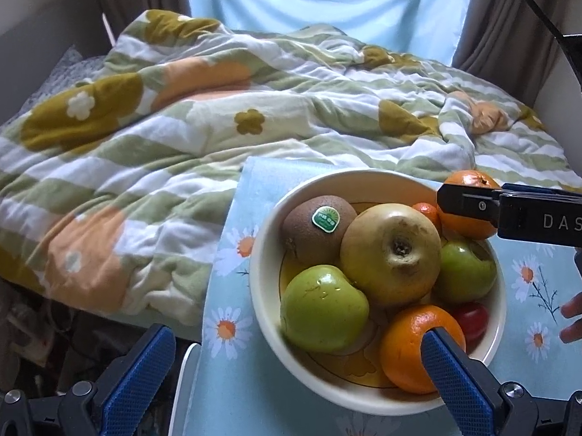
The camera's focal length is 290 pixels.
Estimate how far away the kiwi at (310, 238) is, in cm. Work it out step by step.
Physical size: about 5.6 cm
Opposite edges: (301, 262), (329, 195)
Size in the image = sqrt((329 - 301)^2 + (262 - 195)^2) = 73 px
Distance from the camera = focal length * physical size / size in the image = 290 * 5.6 / 73 = 22.2 cm
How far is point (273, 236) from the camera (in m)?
0.213
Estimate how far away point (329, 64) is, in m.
0.796
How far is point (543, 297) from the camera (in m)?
0.224
